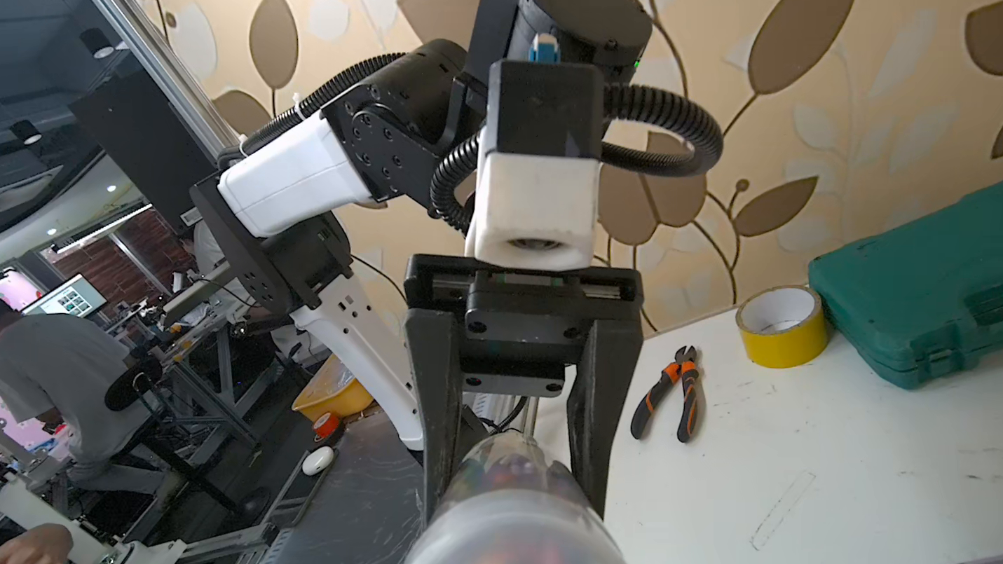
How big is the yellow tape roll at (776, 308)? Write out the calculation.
Actual span ~ 9.9 cm
Edge pixels: (772, 288), (792, 367)
Span in pixels = sqrt((792 - 772)**2 + (367 - 288)**2) = 81 px
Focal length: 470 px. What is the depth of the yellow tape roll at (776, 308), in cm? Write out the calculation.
Depth = focal length * actual span / span in pixels = 470 * 9.9 / 81 = 57.4 cm
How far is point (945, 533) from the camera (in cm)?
34.8
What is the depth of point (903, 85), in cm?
54.5
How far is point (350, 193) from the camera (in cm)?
31.0
